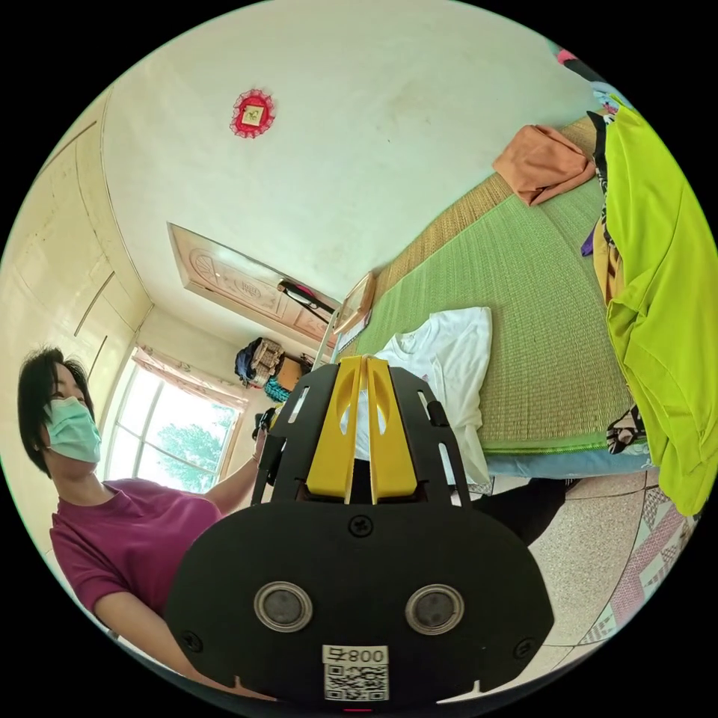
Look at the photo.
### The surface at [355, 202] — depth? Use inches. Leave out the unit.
33

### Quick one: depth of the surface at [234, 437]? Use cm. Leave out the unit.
260

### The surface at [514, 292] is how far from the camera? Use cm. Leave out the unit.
38

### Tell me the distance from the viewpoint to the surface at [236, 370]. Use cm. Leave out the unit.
246

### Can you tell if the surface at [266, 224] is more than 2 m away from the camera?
No.

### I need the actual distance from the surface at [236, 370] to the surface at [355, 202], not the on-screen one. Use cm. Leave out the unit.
243

